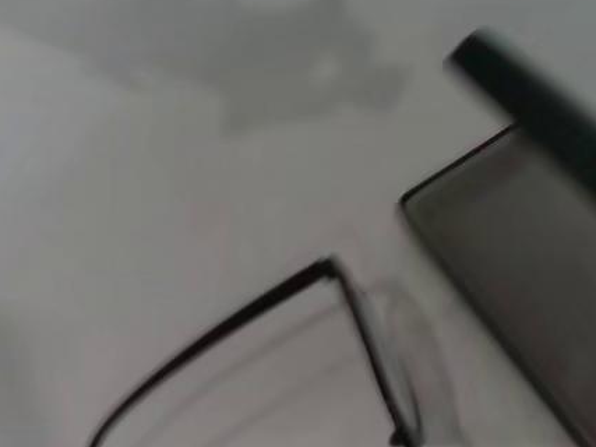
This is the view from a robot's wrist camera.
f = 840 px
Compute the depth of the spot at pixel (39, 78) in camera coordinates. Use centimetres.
46.7 cm
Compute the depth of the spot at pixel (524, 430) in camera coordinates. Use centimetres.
30.8 cm
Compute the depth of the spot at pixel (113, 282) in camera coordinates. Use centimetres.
38.3 cm
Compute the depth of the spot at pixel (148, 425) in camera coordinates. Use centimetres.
35.0 cm
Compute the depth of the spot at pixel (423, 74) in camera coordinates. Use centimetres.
38.5 cm
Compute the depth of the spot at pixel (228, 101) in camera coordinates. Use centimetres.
41.5 cm
